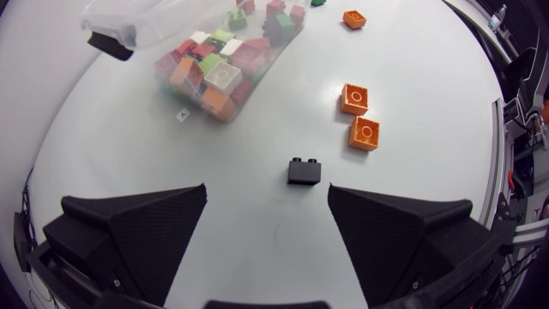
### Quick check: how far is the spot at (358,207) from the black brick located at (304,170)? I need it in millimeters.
The distance is about 106 millimeters.

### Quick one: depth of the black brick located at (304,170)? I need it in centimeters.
That's 18.4 centimeters.

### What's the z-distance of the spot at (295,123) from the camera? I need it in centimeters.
About 23.3 centimeters.

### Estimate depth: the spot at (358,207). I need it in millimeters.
The depth is 78 millimeters.

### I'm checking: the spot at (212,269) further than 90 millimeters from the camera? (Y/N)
Y

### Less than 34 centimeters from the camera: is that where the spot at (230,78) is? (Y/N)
Y

